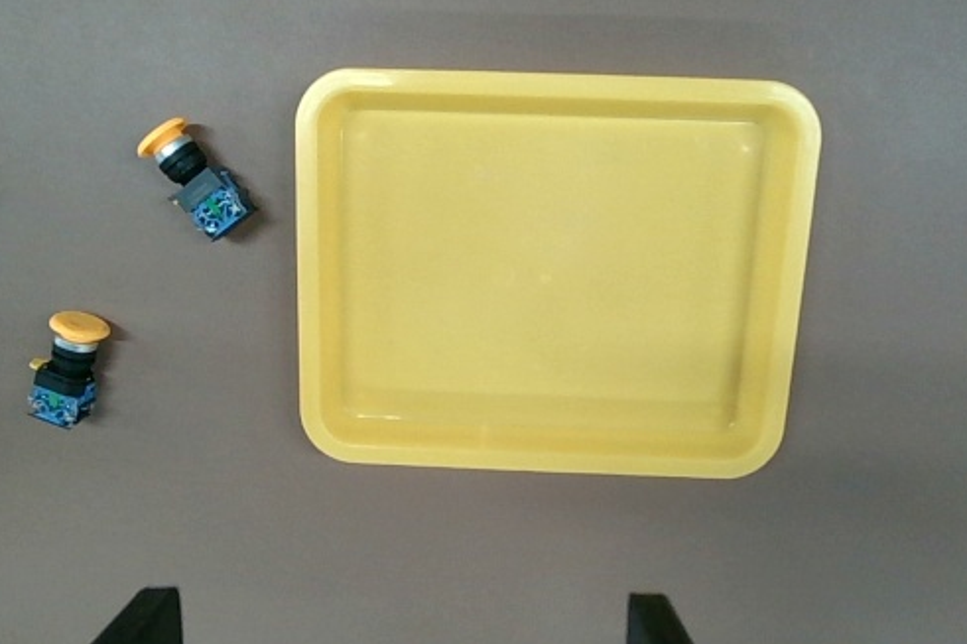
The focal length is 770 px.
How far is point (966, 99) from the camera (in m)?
0.489
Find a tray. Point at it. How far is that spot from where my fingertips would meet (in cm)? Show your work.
Where the fingertips would meet: at (413, 611), depth ≈ 16.4 cm
Tray: at (552, 262), depth ≈ 52.6 cm
Ahead = object depth - fingertip depth = 52.6 - 16.4 = 36.2 cm
Right of the fingertips ≈ 7.2 cm
Down from the fingertips ≈ -10.9 cm
Distance = sqrt(ahead^2 + right^2 + down^2) = sqrt(36.2^2 + 7.2^2 + (-10.9)^2) = 38.5 cm
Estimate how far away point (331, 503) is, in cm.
57.3
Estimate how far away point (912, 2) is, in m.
0.478
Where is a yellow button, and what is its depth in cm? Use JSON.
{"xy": [75, 325], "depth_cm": 52.7}
